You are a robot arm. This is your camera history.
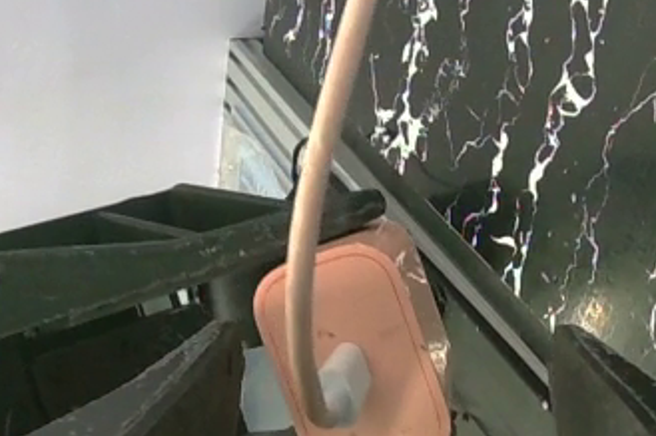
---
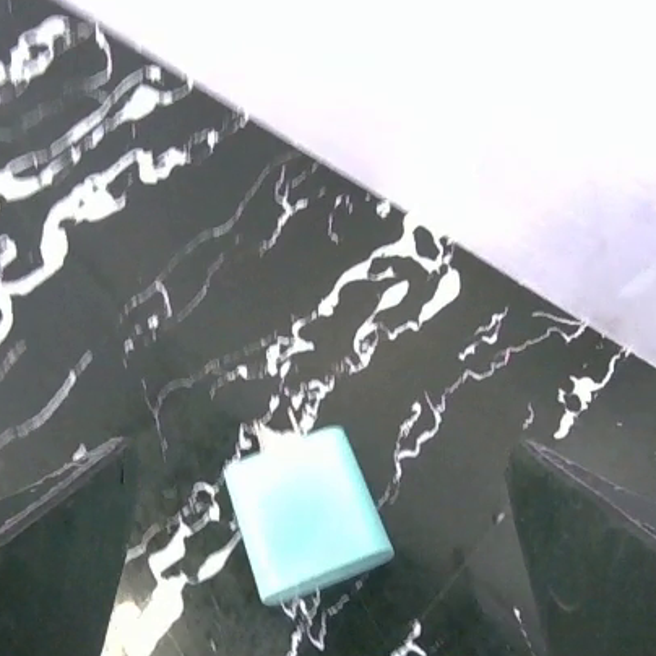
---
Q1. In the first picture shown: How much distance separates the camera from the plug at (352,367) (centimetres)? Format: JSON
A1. {"estimate_cm": 14}

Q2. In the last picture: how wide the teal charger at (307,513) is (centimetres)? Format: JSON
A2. {"estimate_cm": 4}

